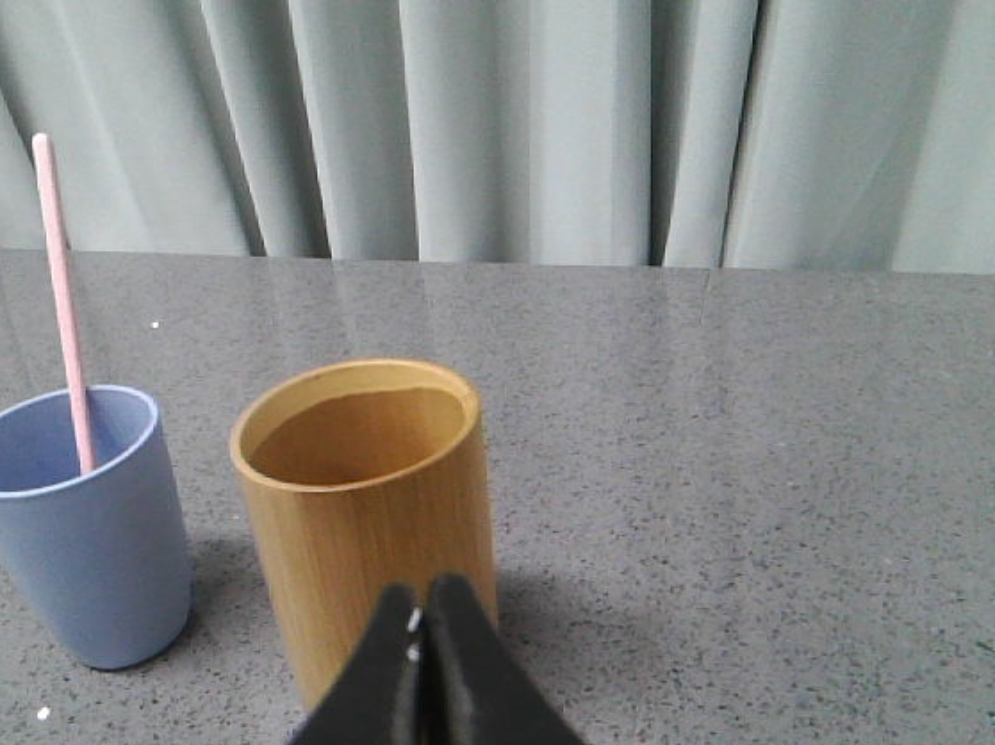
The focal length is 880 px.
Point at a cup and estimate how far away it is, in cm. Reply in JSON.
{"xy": [90, 544], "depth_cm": 33.0}
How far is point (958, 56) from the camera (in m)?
0.565
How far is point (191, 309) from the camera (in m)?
0.704
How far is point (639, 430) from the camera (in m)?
0.489
